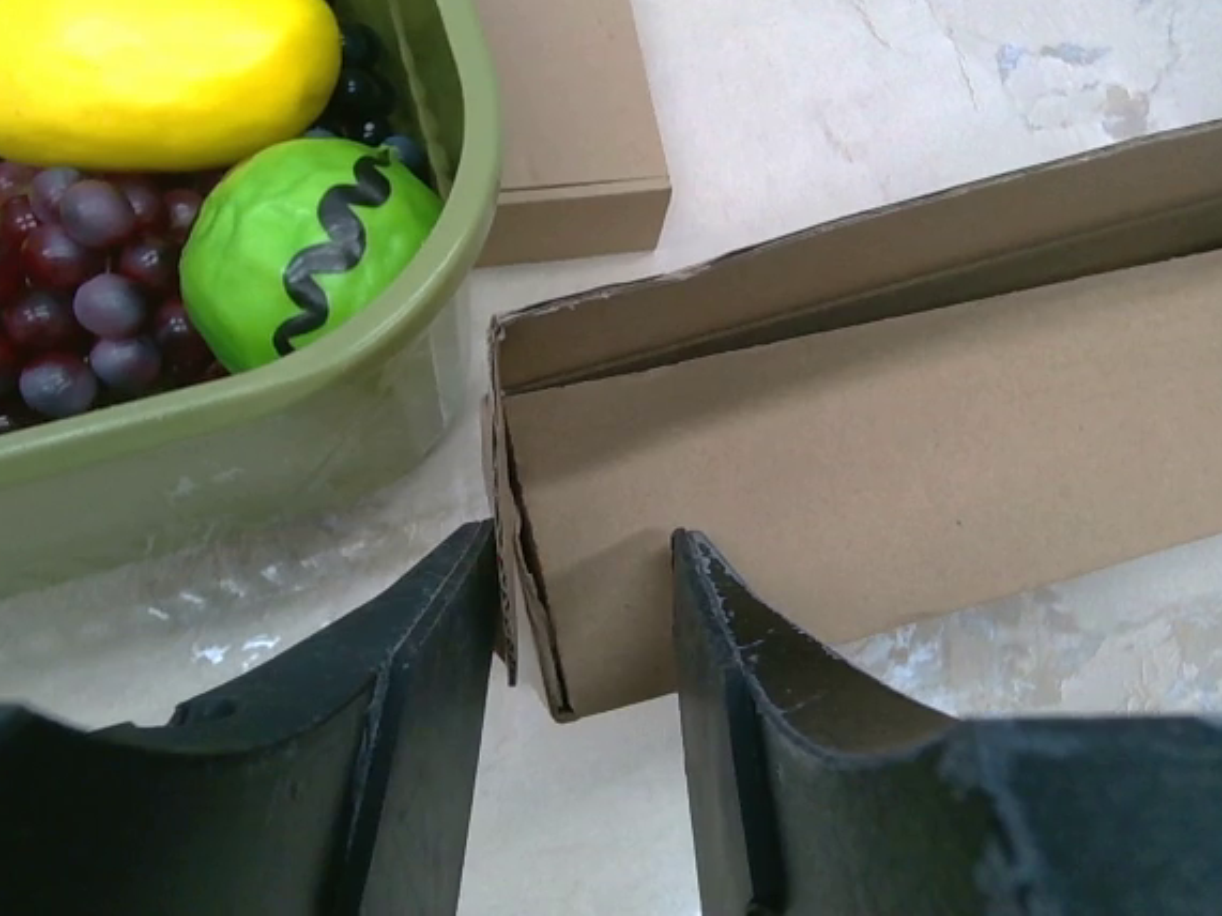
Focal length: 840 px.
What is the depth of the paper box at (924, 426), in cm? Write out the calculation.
Real size ≈ 7.5 cm
Edge pixels: (865, 214), (974, 603)
Apparent size = √((974 − 865)² + (603 − 214)²) = 404 px
Depth = focal length × real size / apparent size = 840 × 7.5 / 404 = 15.6 cm
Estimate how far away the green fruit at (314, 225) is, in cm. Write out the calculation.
Real size ≈ 7.3 cm
Edge pixels: (191, 318), (398, 163)
Apparent size = √((398 − 191)² + (318 − 163)²) = 259 px
Depth = focal length × real size / apparent size = 840 × 7.3 / 259 = 23.7 cm
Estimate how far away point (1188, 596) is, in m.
0.354
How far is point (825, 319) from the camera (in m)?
0.174
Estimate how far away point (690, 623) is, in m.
0.115
